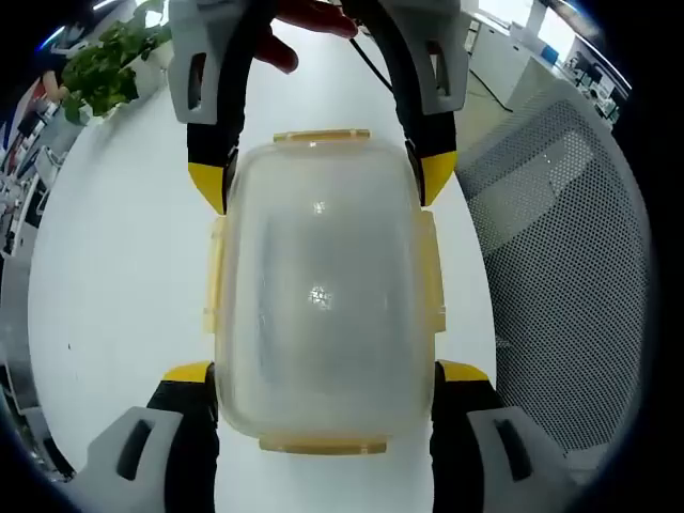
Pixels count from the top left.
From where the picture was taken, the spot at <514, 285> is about 171 mm away.
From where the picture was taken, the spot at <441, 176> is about 105 mm away.
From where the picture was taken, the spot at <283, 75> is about 269 mm away.
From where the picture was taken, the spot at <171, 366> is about 157 mm away.
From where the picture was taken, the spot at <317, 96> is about 246 mm away.
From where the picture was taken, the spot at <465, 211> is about 196 mm away.
